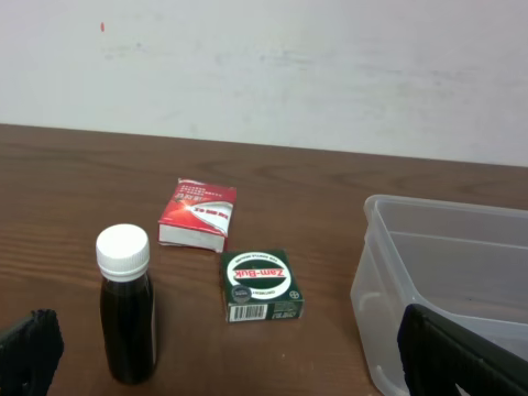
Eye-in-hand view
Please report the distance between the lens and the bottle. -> around 8.2 inches
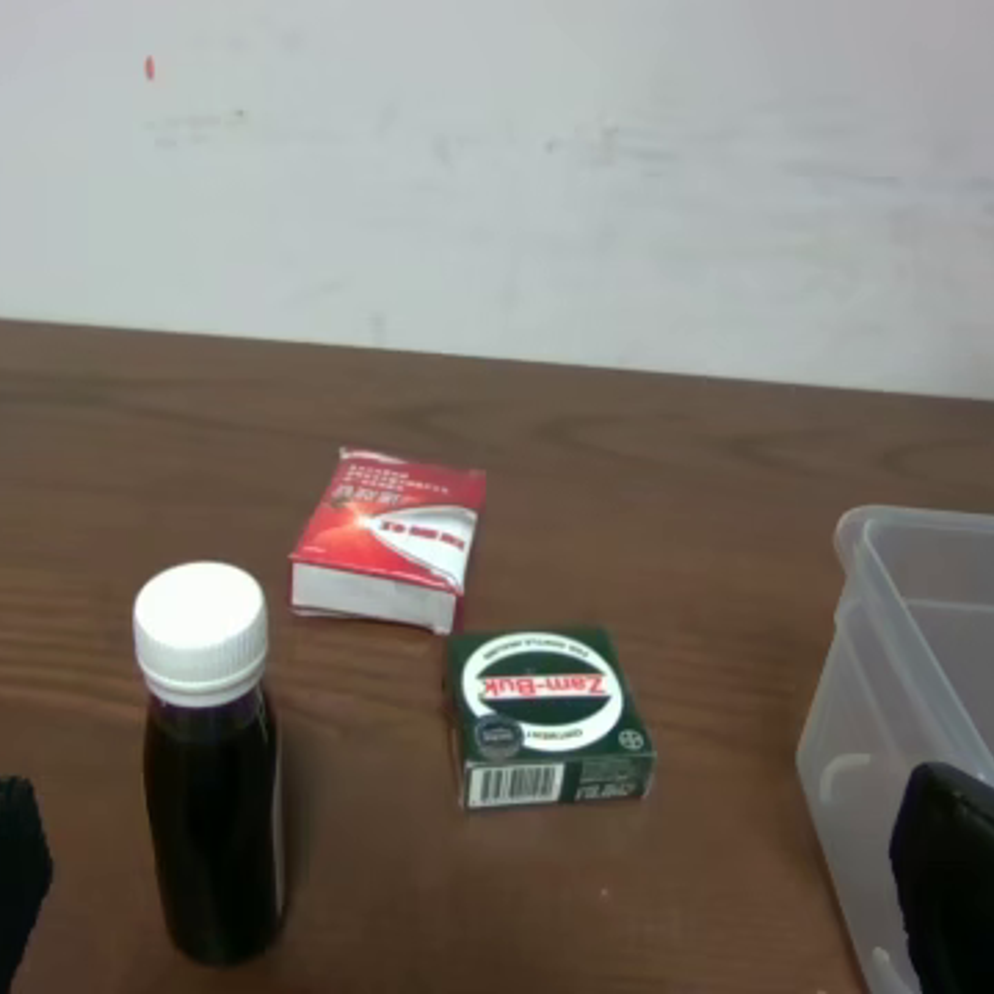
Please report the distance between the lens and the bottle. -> around 8.2 inches
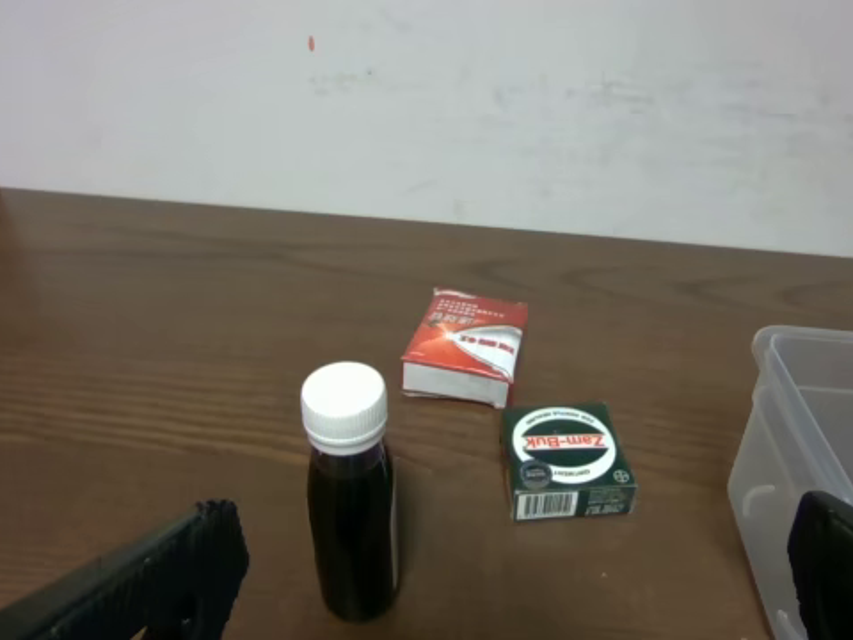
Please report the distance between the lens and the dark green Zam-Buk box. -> around 11.6 inches
